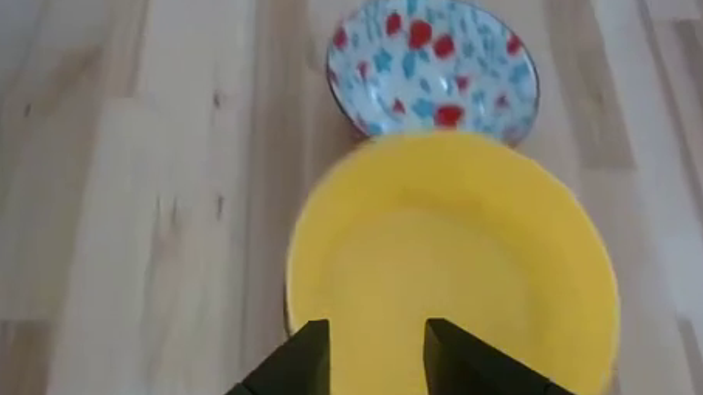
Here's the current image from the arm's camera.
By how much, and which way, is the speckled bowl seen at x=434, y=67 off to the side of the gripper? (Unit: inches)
Estimate: 2.1 in right.
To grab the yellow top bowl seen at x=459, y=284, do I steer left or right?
From what I can see, right.
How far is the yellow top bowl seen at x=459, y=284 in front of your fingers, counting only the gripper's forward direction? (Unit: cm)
The yellow top bowl seen at x=459, y=284: 9.5 cm.
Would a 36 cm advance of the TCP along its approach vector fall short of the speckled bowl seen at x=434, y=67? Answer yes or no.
no
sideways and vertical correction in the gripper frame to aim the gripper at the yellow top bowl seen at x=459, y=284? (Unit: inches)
You'd move 1.6 in right and 1.0 in down.
